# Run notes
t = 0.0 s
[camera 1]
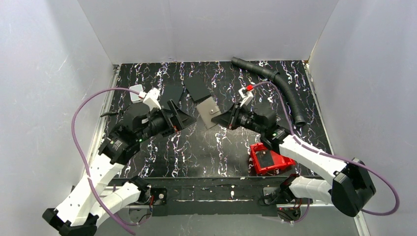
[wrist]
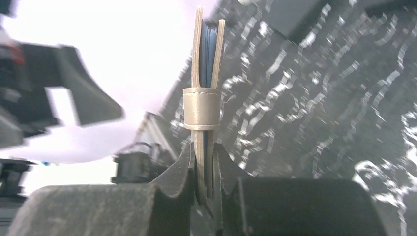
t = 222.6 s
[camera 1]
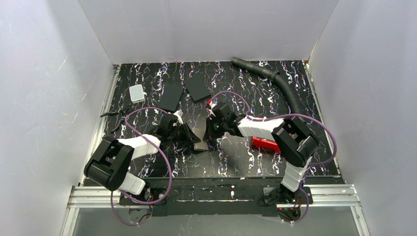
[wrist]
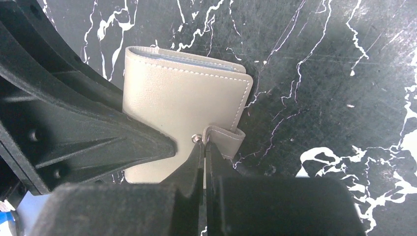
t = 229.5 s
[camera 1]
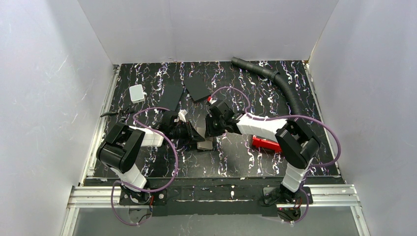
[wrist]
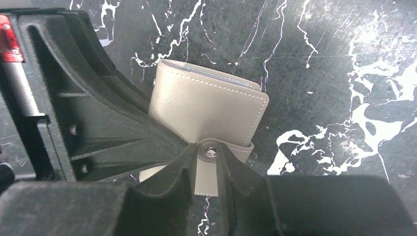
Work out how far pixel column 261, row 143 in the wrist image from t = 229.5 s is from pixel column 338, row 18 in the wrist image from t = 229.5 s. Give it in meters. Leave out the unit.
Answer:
0.096
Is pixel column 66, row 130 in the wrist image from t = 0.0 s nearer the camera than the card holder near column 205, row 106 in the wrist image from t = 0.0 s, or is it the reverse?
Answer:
card holder near column 205, row 106 in the wrist image from t = 0.0 s
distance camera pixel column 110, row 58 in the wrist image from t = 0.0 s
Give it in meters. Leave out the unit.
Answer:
0.643
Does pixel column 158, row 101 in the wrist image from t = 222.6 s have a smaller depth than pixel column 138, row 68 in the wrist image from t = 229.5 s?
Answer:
Yep
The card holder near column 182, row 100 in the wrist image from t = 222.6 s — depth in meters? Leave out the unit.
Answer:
0.132
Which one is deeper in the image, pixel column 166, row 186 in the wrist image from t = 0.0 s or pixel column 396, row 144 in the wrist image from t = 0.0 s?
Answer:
pixel column 396, row 144 in the wrist image from t = 0.0 s
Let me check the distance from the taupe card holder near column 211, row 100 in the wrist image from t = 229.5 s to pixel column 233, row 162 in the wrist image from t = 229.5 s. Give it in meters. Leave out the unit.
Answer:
0.052
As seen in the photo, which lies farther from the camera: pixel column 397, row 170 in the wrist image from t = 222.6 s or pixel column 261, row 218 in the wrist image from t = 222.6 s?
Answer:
pixel column 397, row 170 in the wrist image from t = 222.6 s
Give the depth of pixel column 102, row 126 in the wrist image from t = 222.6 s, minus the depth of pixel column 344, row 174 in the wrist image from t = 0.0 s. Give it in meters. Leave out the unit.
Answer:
-0.148
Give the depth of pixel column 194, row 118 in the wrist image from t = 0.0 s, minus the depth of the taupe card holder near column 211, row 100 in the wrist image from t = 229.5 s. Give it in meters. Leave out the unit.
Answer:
-0.035
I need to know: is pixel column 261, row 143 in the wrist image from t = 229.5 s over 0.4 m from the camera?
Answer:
Nope
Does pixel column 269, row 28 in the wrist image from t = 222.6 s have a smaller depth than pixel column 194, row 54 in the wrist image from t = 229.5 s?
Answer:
Yep
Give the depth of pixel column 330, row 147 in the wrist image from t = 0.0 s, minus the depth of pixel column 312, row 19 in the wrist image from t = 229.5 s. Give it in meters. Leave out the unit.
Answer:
0.167
